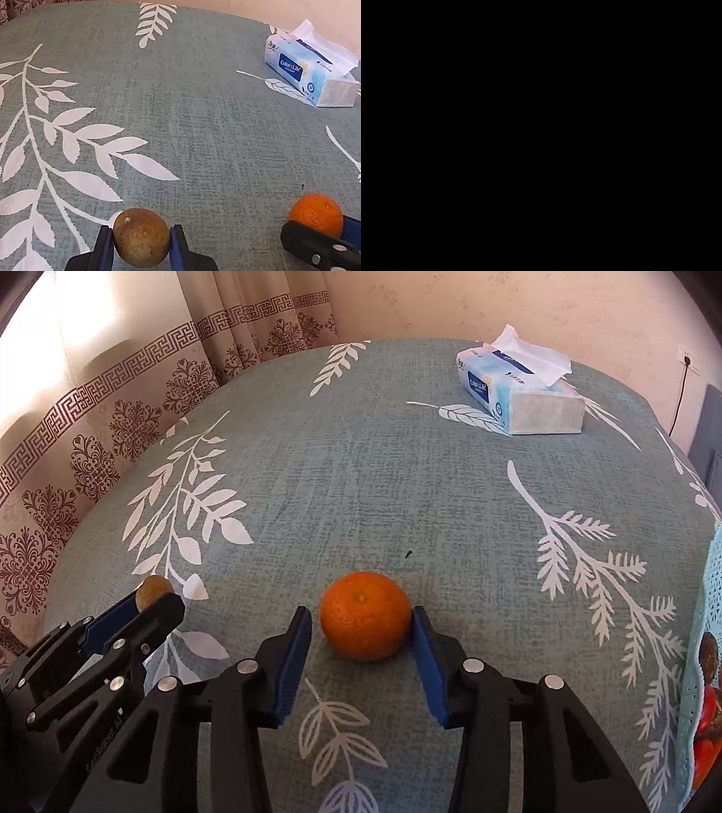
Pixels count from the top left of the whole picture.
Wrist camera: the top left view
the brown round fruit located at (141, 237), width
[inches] 0.9
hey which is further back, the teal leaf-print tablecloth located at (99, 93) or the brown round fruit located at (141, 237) teal leaf-print tablecloth
